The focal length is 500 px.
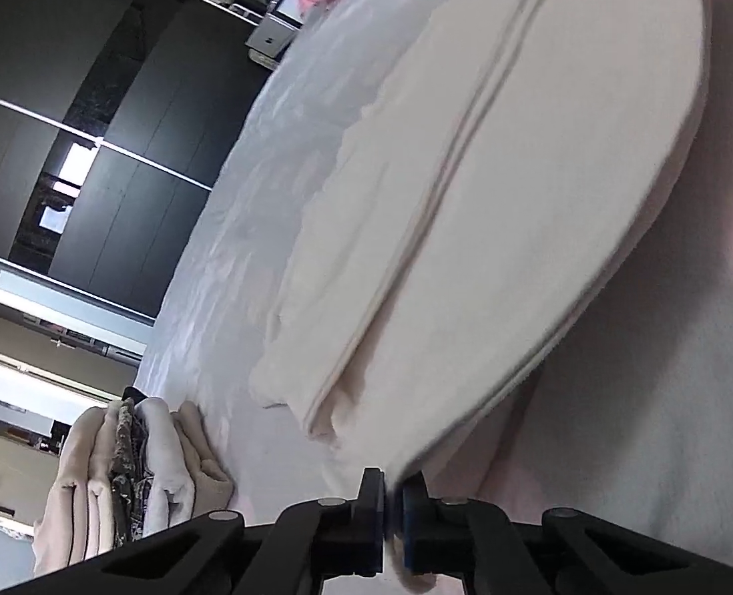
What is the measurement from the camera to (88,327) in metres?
2.274

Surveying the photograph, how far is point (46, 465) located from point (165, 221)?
144.4cm

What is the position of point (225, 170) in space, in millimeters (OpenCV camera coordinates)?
(-436, -400, 1469)

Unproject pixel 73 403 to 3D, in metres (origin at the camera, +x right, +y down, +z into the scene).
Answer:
(-2.258, 0.737, 3.267)

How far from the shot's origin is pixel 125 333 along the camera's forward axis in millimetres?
2368

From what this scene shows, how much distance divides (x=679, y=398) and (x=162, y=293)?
2.600 m

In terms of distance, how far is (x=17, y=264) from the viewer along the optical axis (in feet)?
6.918

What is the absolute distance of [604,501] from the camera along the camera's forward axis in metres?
0.144

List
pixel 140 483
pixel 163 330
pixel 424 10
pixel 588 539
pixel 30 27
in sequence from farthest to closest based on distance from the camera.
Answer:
1. pixel 30 27
2. pixel 163 330
3. pixel 424 10
4. pixel 140 483
5. pixel 588 539

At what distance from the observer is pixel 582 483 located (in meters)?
0.155

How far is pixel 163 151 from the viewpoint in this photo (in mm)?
2327

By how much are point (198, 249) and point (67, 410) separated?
9.573ft

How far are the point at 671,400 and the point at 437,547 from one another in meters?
0.101

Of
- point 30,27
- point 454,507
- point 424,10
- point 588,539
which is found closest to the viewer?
point 588,539

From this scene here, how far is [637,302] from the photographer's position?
0.166 metres

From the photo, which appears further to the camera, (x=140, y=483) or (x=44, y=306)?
(x=44, y=306)

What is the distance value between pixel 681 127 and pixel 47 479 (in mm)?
2720

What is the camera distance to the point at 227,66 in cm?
235.5

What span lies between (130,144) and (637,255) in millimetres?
2572

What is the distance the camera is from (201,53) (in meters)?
2.291

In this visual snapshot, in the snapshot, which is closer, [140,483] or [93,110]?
[140,483]

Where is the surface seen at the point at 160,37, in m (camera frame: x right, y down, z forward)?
(-1.075, -1.387, 2.186)

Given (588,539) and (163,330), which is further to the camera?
(163,330)
